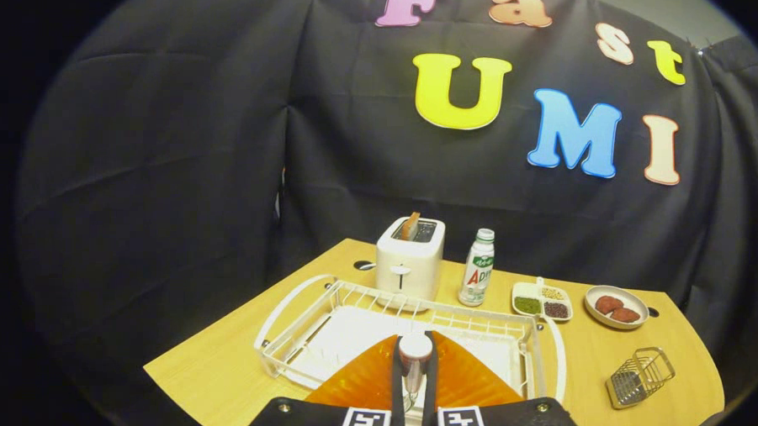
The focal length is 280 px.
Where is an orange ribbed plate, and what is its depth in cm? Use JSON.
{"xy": [366, 384], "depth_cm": 9.0}
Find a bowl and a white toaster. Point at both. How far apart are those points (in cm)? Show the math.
Bowl: at (615, 307), depth ≈ 53.1 cm
White toaster: at (410, 260), depth ≈ 48.8 cm
Offset across the image ≈ 52.3 cm
Depth offset = 53.1 - 48.8 = 4.3 cm
Straight-line distance = sqrt(offset across the image^2 + depth offset^2) = sqrt(52.3^2 + 4.3^2) = 52.5 cm
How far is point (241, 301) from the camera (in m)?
0.793
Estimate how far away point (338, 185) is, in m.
0.899
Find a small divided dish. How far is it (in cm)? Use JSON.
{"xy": [541, 302], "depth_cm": 57.7}
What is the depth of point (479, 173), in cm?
84.2
